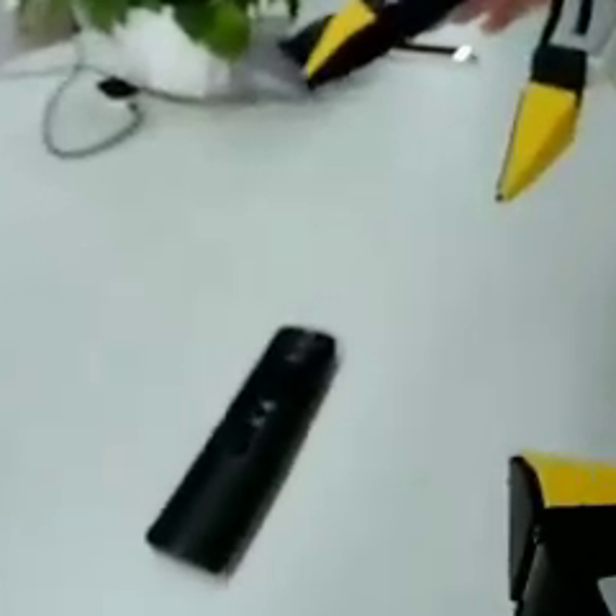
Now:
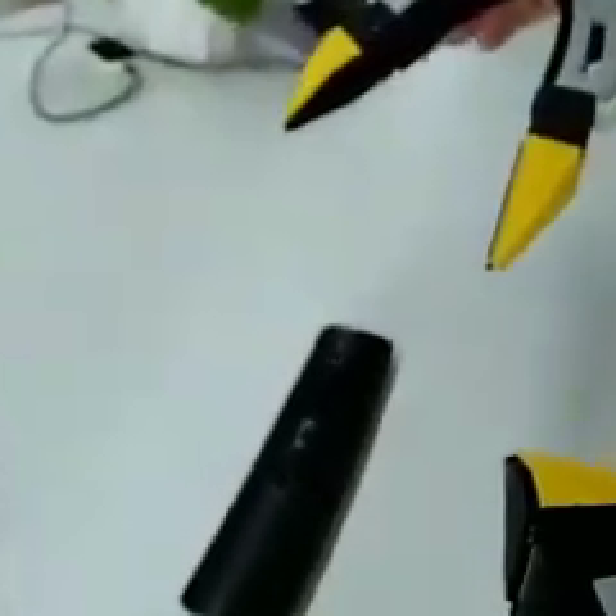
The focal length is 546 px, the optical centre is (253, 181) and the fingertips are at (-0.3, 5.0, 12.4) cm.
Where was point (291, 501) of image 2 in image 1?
[247, 467]
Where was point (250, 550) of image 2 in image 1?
[210, 504]
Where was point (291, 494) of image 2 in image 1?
[248, 461]
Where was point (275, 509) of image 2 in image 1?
[233, 473]
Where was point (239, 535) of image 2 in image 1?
[199, 491]
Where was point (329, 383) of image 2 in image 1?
[290, 375]
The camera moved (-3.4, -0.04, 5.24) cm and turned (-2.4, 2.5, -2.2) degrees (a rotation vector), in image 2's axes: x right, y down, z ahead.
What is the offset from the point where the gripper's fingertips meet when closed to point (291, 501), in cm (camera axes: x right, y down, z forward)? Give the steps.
Match in image 1: (247, 467)
Lens distortion: too large to triangulate
Estimated depth: about 18.6 cm
Right of the camera: about 1.5 cm
Down from the camera: about 12.5 cm
Offset = (right, down, depth) - fingertips = (1.5, 12.5, 18.6) - (-0.3, 5.0, 12.4) = (1.8, 7.5, 6.2) cm
Would closing now pinch that exact spot? no
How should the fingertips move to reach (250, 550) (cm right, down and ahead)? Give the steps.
Match in image 1: (210, 504)
Lens distortion: too large to triangulate
Estimated depth: about 16.8 cm
Right of the camera: about -0.1 cm
Down from the camera: about 13.6 cm
Offset = (right, down, depth) - fingertips = (-0.1, 13.6, 16.8) - (-0.3, 5.0, 12.4) = (0.2, 8.6, 4.4) cm
Would closing now pinch that exact spot? no
